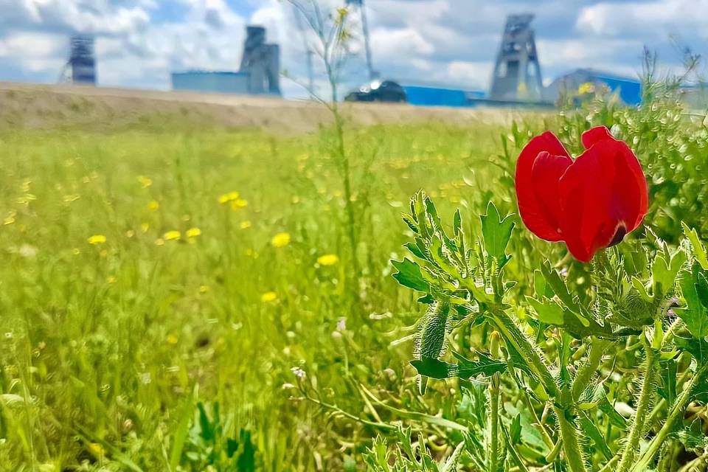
The z-distance from the camera to the red flower is 0.338 meters.
The hairy stem at pixel (526, 350) appears at a camera distance of 0.344 meters.
The real-world distance between pixel (622, 299) and the red flower at pixel (580, 191) is approximately 0.046 meters.
In camera coordinates, pixel (568, 181) has a depth of 0.338 meters.
The range from the camera to the green leaf at pixel (458, 368) is 0.341 meters.
distance from the hairy stem at pixel (526, 350) to the green leaf at pixel (458, 368) is roughly 0.029 meters
The picture puts pixel (580, 175) at a depth of 0.337 meters.
In camera coordinates, pixel (497, 227) has a depth of 0.333 meters.
